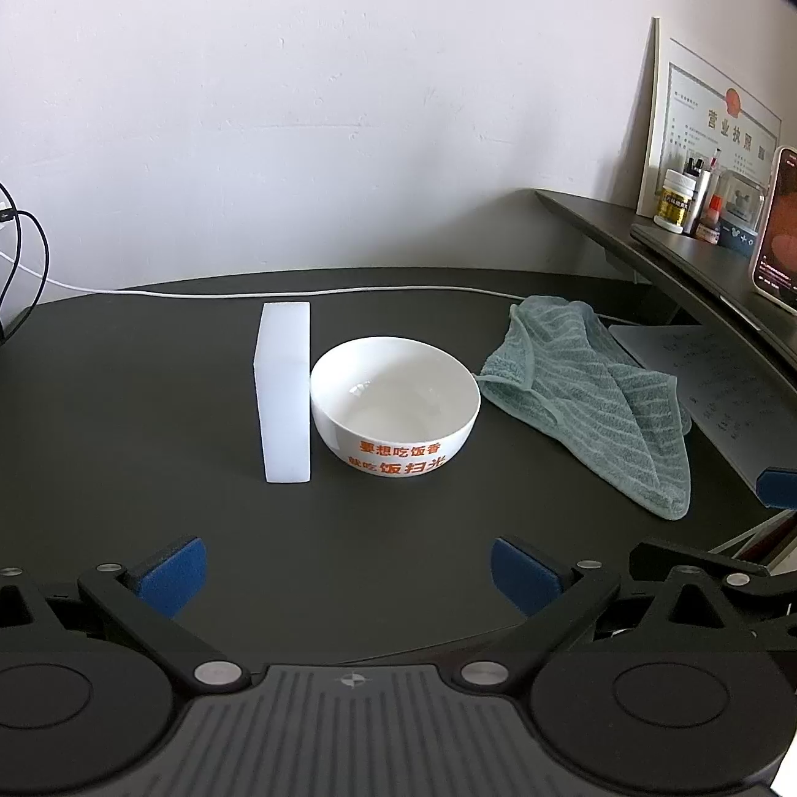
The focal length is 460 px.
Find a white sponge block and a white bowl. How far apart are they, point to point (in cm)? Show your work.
White sponge block: at (284, 393), depth ≈ 26.2 cm
White bowl: at (395, 405), depth ≈ 36.0 cm
Gap in the image plane ≈ 7.3 cm
Depth gap = 36.0 - 26.2 = 9.8 cm
Total distance = √(gap in the image plane² + depth gap²) = √(7.3² + 9.8²) = 12.2 cm
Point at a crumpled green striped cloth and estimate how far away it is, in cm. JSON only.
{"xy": [594, 399], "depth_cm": 39.1}
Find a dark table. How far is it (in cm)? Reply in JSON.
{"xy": [103, 430], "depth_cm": 34.0}
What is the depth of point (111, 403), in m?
0.366
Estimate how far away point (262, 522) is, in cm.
29.0
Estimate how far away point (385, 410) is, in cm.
35.8
